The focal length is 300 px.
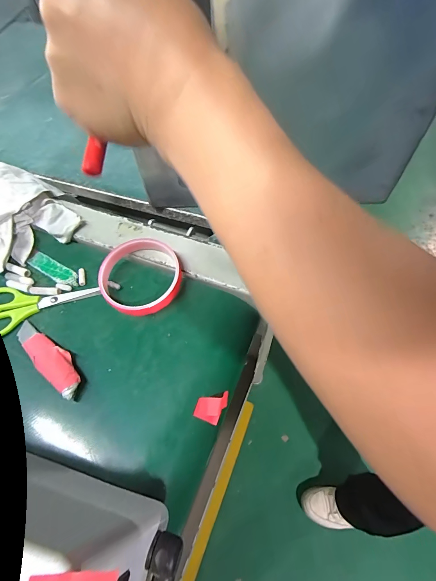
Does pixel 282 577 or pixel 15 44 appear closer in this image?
pixel 15 44

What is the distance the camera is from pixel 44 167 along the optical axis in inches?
17.94

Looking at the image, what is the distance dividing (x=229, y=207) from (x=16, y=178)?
1.287ft

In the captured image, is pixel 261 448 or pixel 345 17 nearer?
pixel 345 17

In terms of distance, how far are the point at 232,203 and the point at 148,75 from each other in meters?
0.07

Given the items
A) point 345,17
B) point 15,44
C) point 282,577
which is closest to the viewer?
point 345,17

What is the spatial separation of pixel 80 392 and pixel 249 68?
0.32 m

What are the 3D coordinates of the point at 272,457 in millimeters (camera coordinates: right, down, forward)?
(165, 502, 896)

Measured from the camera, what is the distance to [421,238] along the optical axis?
1.28m

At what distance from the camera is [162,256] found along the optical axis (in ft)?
1.10

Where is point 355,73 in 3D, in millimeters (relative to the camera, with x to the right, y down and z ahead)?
(121, -191, 262)

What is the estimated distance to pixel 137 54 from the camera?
0.394 feet

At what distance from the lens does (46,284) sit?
33.5cm

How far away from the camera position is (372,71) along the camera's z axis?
10.27 inches

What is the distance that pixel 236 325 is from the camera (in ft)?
0.98

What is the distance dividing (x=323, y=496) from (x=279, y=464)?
136 mm

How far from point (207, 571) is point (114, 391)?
82.0 centimetres

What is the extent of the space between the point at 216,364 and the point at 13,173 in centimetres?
35.5

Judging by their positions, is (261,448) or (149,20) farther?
(261,448)

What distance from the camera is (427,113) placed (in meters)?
0.29

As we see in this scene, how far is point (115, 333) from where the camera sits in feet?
0.98

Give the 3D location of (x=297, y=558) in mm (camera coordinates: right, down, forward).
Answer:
(229, 777, 867)

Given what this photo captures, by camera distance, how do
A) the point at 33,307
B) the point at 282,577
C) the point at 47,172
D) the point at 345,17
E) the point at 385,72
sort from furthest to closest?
the point at 282,577 > the point at 47,172 > the point at 33,307 > the point at 385,72 > the point at 345,17
